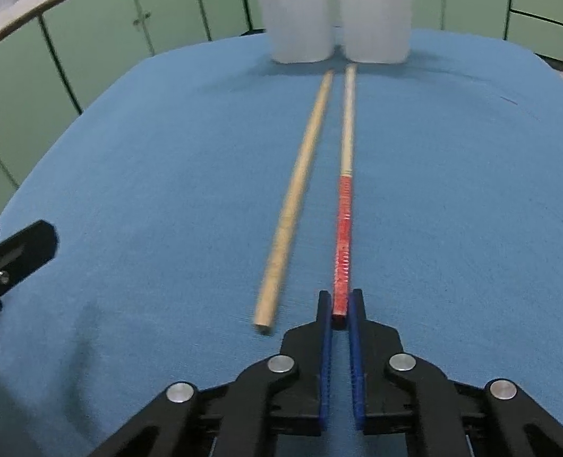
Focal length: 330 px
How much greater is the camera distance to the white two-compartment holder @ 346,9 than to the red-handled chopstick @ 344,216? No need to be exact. 8 centimetres.
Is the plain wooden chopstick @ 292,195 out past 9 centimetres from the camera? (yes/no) Yes.
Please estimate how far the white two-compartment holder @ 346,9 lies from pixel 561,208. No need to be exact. 24 centimetres.
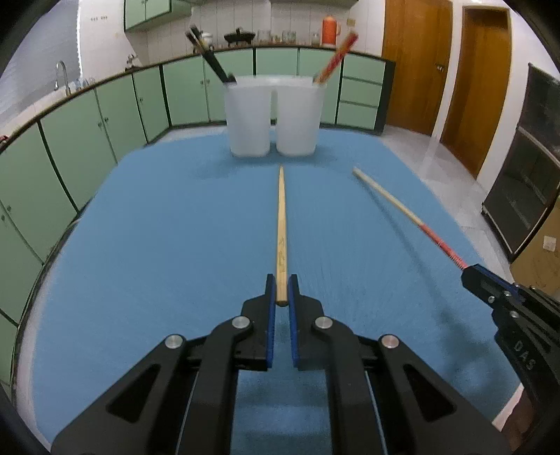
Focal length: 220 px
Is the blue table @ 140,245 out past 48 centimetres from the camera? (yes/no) No.
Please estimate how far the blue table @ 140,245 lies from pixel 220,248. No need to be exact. 10 centimetres.
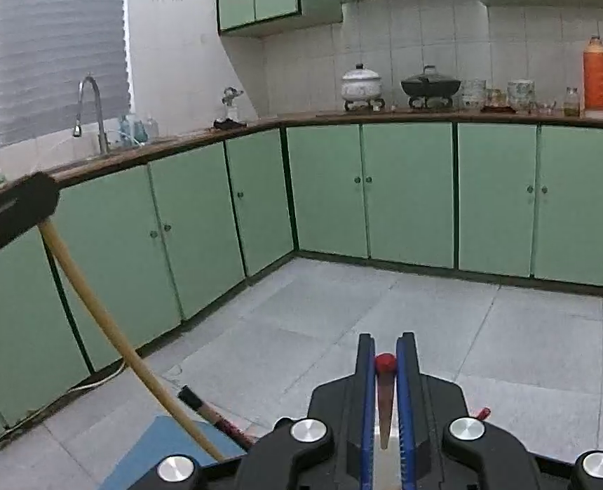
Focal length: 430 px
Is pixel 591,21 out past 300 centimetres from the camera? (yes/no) No.
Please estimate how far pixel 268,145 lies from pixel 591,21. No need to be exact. 180 centimetres.
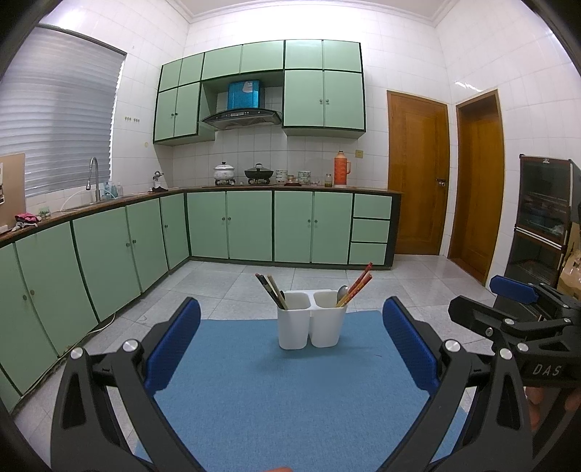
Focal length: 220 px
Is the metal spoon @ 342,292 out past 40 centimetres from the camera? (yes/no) Yes.
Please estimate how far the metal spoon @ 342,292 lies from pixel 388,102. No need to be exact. 259 centimetres.
